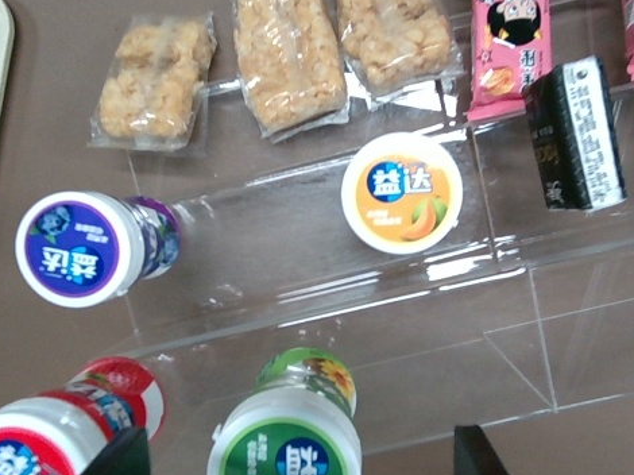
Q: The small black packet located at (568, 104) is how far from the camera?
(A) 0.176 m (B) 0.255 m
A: (B) 0.255 m
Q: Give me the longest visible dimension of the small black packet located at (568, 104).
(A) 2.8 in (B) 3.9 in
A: (A) 2.8 in
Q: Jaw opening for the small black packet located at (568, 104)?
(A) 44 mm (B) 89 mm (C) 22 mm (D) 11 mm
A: (A) 44 mm
